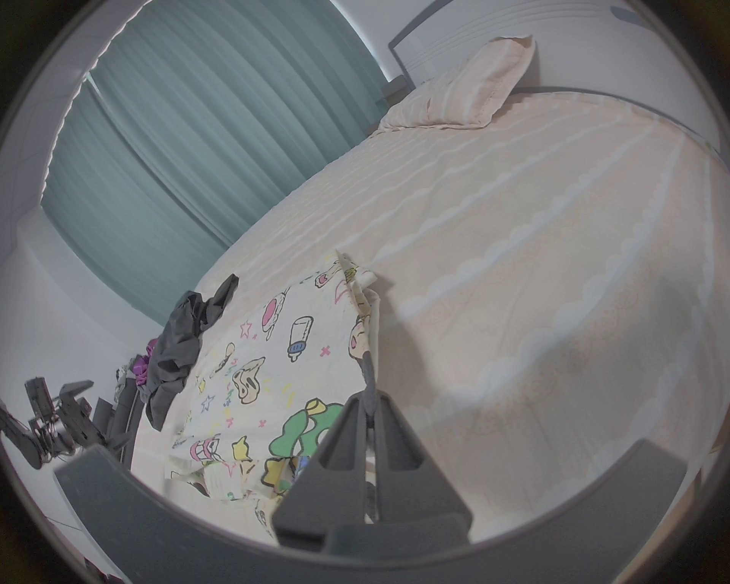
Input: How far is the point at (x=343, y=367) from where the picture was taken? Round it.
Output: 4 inches
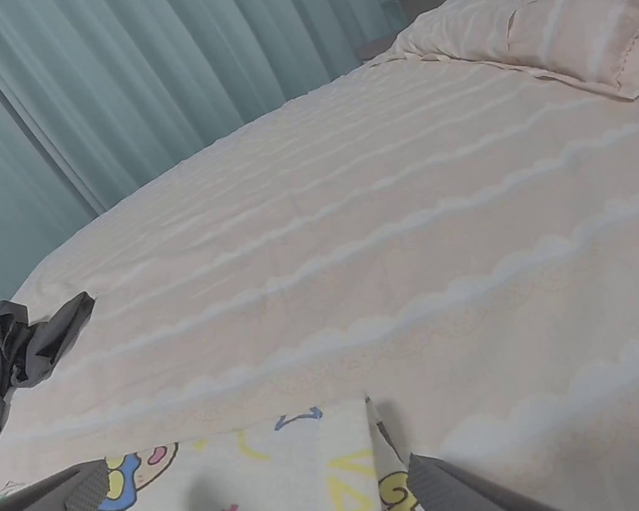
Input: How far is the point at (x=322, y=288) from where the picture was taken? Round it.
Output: 9 inches
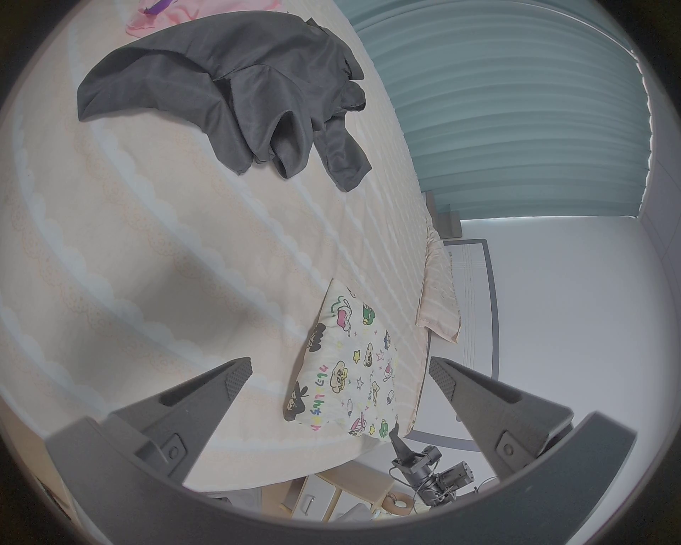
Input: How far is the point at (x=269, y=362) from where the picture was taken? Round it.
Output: 7 inches
